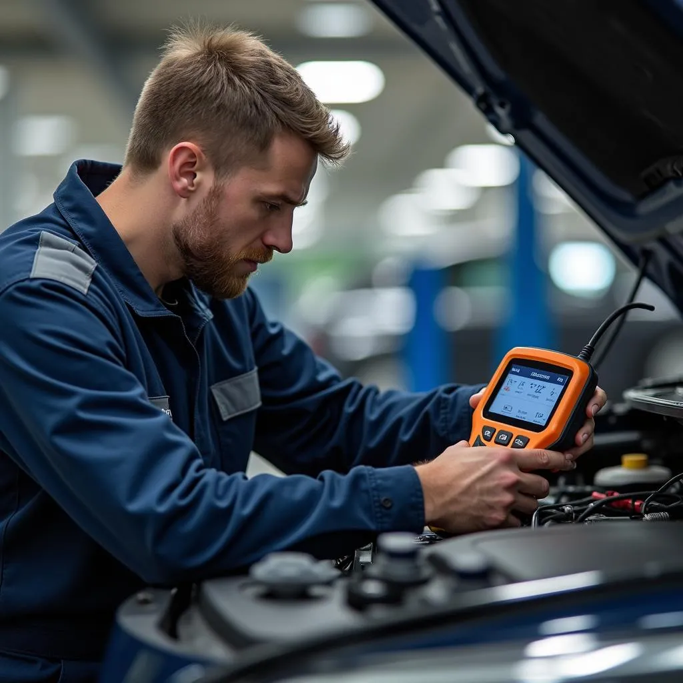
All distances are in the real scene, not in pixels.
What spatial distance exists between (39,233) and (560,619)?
0.74 metres

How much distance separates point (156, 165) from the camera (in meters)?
1.23

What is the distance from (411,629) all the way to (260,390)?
2.87 feet

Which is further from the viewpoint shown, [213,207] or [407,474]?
[213,207]

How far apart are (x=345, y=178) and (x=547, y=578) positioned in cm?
1021

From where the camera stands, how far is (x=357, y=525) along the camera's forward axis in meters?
0.94

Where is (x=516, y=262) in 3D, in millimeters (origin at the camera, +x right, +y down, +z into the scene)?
(970, -438, 5113)

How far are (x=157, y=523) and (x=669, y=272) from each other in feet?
3.31

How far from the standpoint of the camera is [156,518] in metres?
0.87

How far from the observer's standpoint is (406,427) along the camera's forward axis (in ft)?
4.61

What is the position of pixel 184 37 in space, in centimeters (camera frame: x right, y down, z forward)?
(-23, -44, 134)

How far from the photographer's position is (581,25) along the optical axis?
111 centimetres

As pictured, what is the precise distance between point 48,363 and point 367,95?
19.9 ft

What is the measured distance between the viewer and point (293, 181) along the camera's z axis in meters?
1.22

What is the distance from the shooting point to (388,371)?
7211 mm

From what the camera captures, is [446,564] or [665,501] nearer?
[446,564]

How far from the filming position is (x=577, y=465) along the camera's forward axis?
1533 mm

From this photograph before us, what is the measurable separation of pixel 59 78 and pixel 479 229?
869 cm

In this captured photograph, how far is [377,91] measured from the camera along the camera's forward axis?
21.7ft

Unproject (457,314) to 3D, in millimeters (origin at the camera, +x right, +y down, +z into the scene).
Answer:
(834, -195, 6652)

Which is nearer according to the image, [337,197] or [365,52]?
[365,52]

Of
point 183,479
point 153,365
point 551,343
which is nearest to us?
point 183,479

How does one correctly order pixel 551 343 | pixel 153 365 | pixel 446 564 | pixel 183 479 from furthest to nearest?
pixel 551 343
pixel 153 365
pixel 183 479
pixel 446 564
